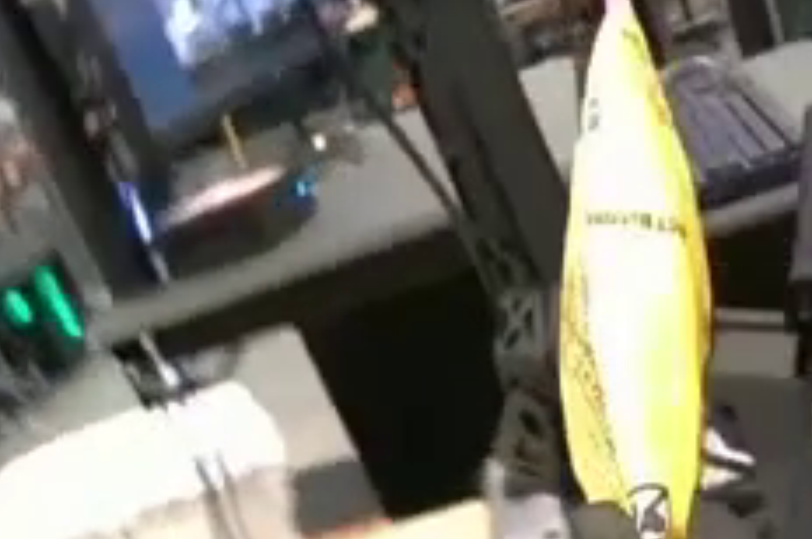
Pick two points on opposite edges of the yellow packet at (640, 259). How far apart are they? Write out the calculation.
Physical size ≈ 1.4 cm
Endpoints: (563, 255), (703, 264)
Apparent size = √((703 - 563)² + (264 - 255)²) = 140 px
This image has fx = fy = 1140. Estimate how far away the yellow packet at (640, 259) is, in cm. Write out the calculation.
Distance from the camera = focal length · physical size / apparent size = 1140 · 1.4 / 140 = 11.4 cm
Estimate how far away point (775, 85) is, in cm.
116.5
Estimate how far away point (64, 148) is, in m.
0.98
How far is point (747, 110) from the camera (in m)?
1.08
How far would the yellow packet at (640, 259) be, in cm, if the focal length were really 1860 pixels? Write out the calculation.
Distance from the camera = focal length · physical size / apparent size = 1860 · 1.4 / 140 = 18.6 cm
